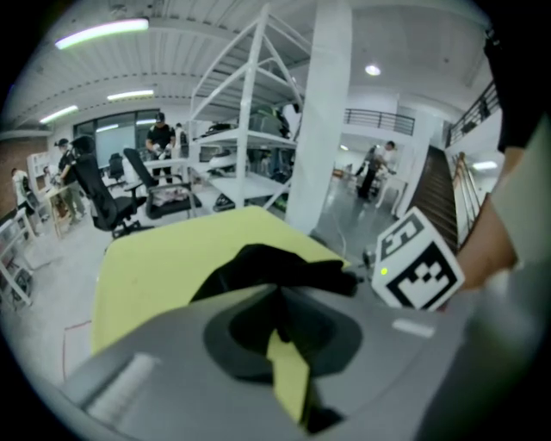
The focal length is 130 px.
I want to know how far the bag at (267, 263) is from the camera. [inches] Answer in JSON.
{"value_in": 9.8}

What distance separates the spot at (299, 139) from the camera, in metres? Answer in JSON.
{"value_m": 0.873}

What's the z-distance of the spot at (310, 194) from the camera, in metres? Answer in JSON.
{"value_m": 0.982}

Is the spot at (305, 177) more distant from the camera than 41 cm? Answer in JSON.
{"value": true}

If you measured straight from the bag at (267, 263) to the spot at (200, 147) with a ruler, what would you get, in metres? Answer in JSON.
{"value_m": 5.248}

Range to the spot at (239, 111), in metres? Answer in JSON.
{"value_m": 1.318}

